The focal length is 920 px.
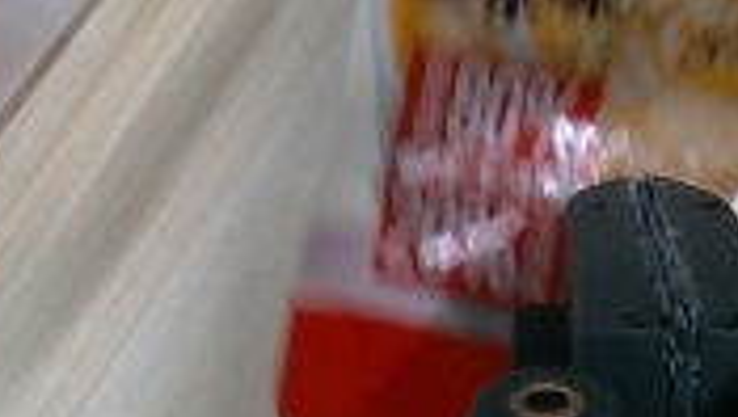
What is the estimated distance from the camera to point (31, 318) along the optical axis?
0.155m

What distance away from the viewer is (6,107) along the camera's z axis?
0.170 meters

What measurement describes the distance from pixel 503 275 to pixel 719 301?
1.19 inches

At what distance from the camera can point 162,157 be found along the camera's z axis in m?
0.164

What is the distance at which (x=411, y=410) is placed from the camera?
0.107 meters

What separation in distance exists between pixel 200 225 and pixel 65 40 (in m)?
0.044

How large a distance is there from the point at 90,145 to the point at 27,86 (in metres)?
0.017

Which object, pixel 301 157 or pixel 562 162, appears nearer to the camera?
pixel 562 162

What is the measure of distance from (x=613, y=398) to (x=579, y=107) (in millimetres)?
64

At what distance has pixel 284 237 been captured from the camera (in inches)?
6.15

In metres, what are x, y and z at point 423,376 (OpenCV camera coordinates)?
(0.007, 0.019, 0.105)

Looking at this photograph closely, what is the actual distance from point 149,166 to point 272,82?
0.025m

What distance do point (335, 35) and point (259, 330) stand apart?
0.181ft

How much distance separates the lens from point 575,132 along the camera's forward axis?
0.121 metres

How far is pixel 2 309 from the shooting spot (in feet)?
0.513

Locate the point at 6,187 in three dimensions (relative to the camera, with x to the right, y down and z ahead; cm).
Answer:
(-5.7, -0.4, 16.4)

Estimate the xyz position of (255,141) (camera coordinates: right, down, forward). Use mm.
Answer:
(-18, -12, 163)

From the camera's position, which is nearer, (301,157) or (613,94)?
(613,94)

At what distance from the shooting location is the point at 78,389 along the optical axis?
5.91 inches

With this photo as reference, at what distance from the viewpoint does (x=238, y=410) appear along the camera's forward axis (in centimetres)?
14.6

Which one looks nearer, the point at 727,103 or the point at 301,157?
the point at 727,103
